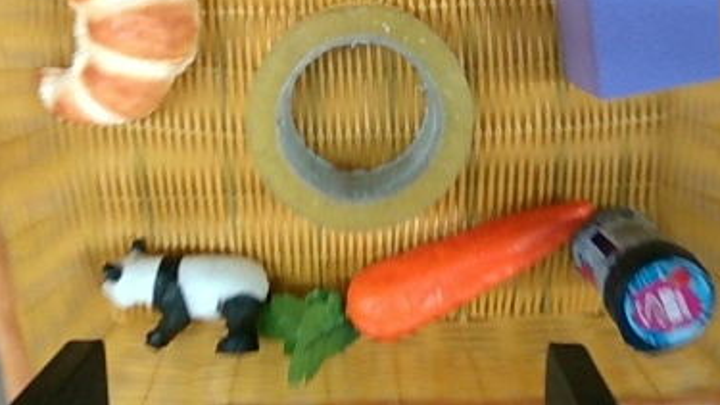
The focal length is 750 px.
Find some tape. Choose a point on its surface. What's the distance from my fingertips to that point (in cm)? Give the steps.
Where the fingertips would meet: at (326, 387), depth ≈ 16.4 cm
Tape: at (342, 198), depth ≈ 37.1 cm
Ahead = object depth - fingertip depth = 37.1 - 16.4 = 20.7 cm
Right of the fingertips ≈ -0.5 cm
Down from the fingertips ≈ -1.6 cm
Straight-line distance = √(ahead² + right² + down²) = √(20.7² + (-0.5)² + (-1.6)²) = 20.8 cm
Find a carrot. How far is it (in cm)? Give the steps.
Pixel: (411, 288)
Opposite edges: (348, 317), (591, 213)
Size in pixels = √((591 - 348)² + (317 - 213)²) = 264 px
True size ≈ 14.2 cm
Distance = focal length × true size / size in pixels = 750 × 14.2 / 264 = 40.3 cm
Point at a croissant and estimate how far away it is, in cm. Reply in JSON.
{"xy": [133, 6], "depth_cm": 35.0}
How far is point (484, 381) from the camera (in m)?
0.398
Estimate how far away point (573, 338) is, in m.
0.420
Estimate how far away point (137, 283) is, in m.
0.395
